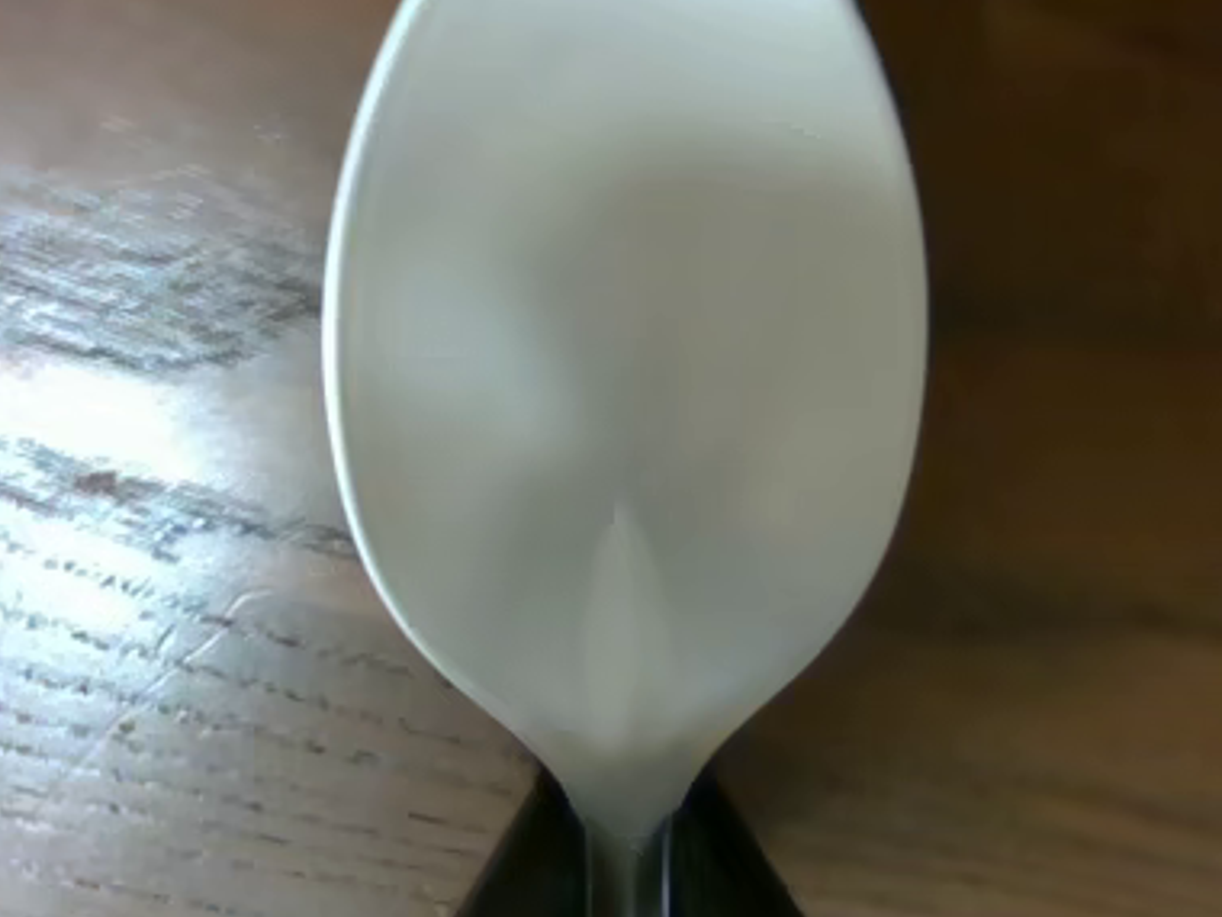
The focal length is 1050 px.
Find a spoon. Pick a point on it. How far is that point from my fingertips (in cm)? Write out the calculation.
Where the fingertips would meet: pixel (602, 865), depth ≈ 9.5 cm
Spoon: pixel (625, 342), depth ≈ 7.2 cm
Ahead = object depth - fingertip depth = 7.2 - 9.5 = -2.3 cm
Right of the fingertips ≈ 0.2 cm
Down from the fingertips ≈ -4.4 cm
Total distance = √(ahead² + right² + down²) = √((-2.3)² + 0.2² + (-4.4)²) = 5.0 cm
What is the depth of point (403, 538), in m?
0.077
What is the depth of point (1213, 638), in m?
0.088
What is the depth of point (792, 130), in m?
0.067
